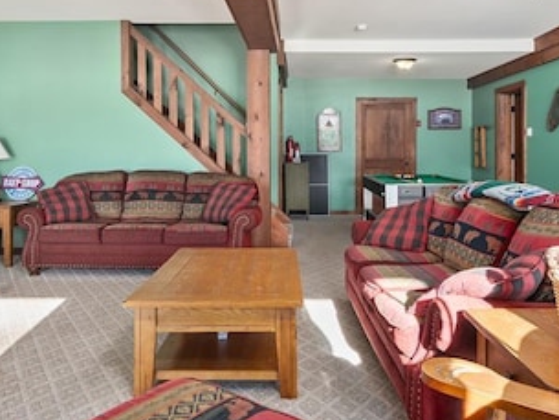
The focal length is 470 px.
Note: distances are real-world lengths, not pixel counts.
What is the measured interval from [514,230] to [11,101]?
502 cm

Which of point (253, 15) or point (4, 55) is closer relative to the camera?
point (253, 15)

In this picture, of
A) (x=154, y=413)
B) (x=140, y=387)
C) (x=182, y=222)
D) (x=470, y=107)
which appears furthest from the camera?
(x=470, y=107)

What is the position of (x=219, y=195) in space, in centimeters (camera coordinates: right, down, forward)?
(-59, -16, 460)

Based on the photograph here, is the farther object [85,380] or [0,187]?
[0,187]

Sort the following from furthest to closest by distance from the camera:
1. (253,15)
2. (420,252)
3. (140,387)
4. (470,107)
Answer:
(470,107) → (253,15) → (420,252) → (140,387)

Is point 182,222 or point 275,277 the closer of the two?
point 275,277

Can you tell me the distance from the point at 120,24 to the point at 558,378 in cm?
498

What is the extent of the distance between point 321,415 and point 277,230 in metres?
2.98

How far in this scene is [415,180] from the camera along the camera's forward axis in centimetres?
537

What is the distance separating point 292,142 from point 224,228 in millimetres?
3571

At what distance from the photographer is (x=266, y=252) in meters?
2.90

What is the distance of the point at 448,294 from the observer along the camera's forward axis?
1.76 meters

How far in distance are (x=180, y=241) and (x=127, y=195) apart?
0.93 meters

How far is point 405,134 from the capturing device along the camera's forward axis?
26.3 feet

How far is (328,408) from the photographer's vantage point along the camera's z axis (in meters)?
2.08

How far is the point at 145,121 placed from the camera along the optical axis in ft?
16.6

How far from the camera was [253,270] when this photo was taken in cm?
249

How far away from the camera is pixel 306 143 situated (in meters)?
8.04

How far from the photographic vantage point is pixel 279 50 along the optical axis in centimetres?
514

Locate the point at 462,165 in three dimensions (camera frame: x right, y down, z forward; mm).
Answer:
(3165, -797, 8128)

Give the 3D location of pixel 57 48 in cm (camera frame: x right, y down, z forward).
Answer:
(-240, -176, 495)

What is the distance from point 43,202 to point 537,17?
516 centimetres
